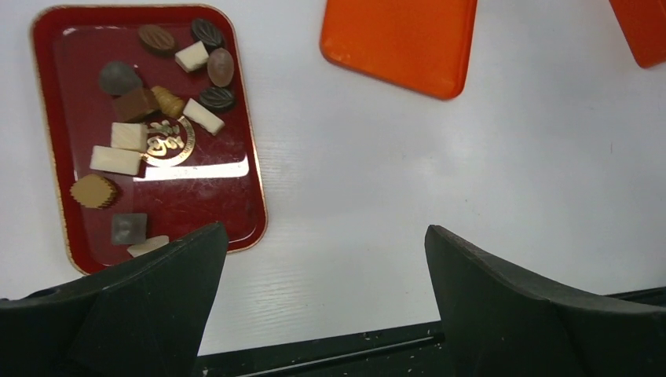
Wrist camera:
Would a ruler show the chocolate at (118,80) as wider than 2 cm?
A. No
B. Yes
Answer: B.
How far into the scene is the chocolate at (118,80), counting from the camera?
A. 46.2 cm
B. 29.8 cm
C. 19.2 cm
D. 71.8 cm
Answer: B.
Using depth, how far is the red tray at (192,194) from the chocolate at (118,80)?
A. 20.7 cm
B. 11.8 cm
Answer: B.
